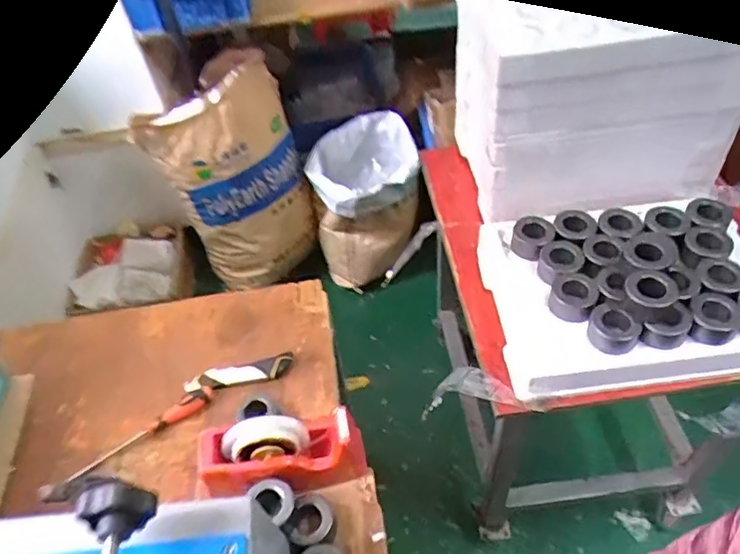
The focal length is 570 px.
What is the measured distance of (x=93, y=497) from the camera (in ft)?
1.58

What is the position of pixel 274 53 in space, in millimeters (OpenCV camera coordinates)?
(-365, -858, 2170)

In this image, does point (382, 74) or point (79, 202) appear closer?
point (79, 202)

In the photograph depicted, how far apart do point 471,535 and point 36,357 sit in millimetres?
989

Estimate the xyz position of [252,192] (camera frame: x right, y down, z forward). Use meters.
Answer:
(-0.322, -0.232, 1.556)

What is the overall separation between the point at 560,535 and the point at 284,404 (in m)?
0.81

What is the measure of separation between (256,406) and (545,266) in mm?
455

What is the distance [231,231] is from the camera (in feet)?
5.29

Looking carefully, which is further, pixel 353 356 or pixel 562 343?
pixel 353 356

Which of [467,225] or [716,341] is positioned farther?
[467,225]

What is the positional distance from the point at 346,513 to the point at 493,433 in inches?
22.11

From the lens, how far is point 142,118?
56.29 inches

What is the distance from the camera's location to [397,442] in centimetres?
146.9

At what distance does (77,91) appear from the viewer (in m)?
1.53

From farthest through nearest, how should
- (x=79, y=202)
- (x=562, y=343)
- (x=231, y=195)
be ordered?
(x=79, y=202)
(x=231, y=195)
(x=562, y=343)

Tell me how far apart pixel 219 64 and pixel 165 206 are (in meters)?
0.51

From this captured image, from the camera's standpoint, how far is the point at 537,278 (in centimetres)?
82.4

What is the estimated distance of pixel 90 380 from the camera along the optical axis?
91.3cm

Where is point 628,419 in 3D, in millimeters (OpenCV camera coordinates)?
(573, 317, 1254)

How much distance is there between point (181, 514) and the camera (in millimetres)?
547

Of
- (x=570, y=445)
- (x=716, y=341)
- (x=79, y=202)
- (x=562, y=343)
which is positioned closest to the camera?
(x=716, y=341)

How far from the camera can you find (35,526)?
531 millimetres

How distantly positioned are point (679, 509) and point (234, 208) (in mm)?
1295
